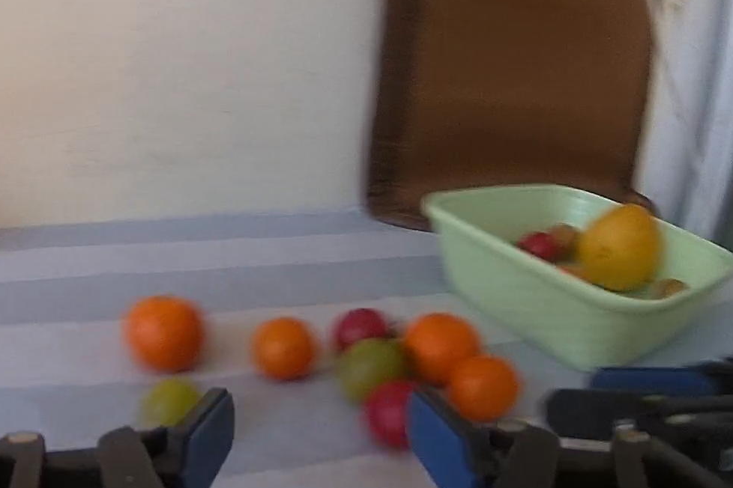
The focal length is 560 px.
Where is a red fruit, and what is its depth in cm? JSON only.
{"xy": [384, 410], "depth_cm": 21.3}
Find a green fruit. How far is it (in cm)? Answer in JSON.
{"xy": [372, 363], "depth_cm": 23.9}
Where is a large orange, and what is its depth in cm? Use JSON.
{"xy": [164, 329], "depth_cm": 24.4}
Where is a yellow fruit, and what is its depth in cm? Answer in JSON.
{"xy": [622, 245], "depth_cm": 33.3}
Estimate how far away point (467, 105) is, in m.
0.506
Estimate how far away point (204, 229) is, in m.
0.439
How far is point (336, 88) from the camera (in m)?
0.478
